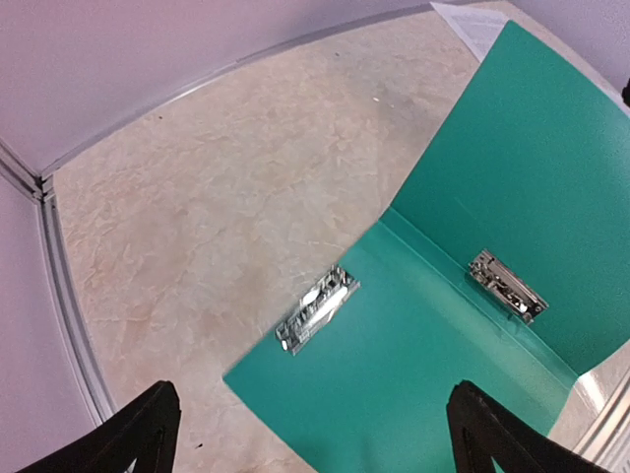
Tell me how far into the scene the spot at 514,364 sits, measured from the camera.
A: 53.7 centimetres B: 96.3 centimetres C: 29.9 centimetres D: 16.7 centimetres
=> C
Which is further into the scene, the spot at 137,209 or the spot at 197,453?
A: the spot at 197,453 B: the spot at 137,209
=> B
Depth reading at the spot at 342,89?
A: 46.4 centimetres B: 13.3 centimetres C: 24.8 centimetres
=> A
Tell me how far into the scene the spot at 61,84 sits, measured from the camera.
A: 17.1 centimetres B: 71.8 centimetres C: 8.3 centimetres D: 35.0 centimetres
=> D
What's the depth of the spot at 540,378 in this frame?
A: 44.0 centimetres B: 66.7 centimetres C: 29.0 centimetres
=> C
In this picture, how far from the camera is the spot at 289,214?
A: 59.9 centimetres B: 37.5 centimetres
=> B
What's the as-the-crow-flies distance from the spot at 289,214 to the spot at 61,84?
A: 38.0 centimetres B: 24.4 centimetres
=> A
